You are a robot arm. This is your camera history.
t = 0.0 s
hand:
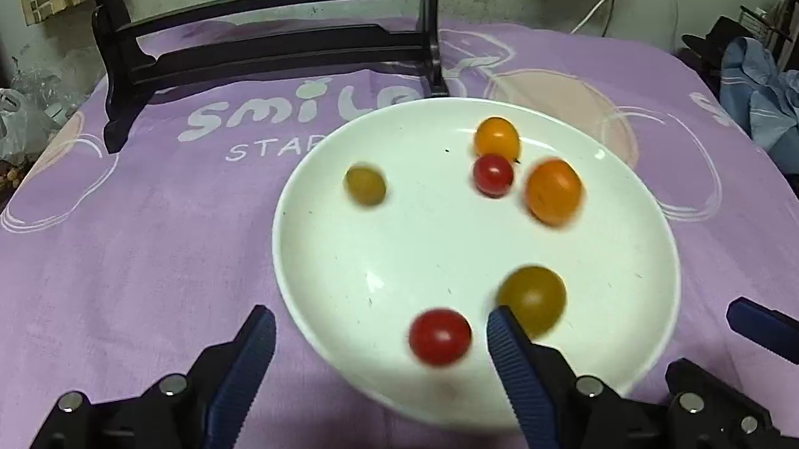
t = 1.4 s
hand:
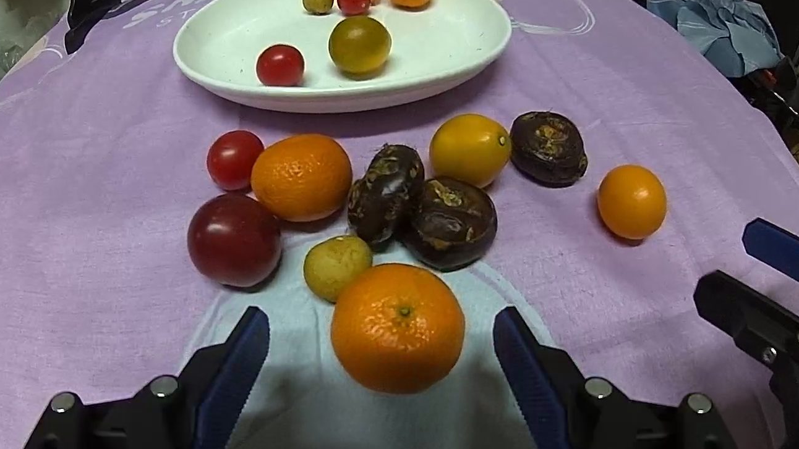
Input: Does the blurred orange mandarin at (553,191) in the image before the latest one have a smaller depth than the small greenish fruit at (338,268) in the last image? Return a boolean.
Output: false
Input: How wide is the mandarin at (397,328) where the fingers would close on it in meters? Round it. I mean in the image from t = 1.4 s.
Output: 0.04
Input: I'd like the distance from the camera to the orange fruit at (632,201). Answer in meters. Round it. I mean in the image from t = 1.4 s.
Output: 0.15
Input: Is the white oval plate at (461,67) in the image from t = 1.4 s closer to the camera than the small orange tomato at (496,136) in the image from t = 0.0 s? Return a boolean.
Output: true
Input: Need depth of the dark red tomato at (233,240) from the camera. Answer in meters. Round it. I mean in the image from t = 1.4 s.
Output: 0.14
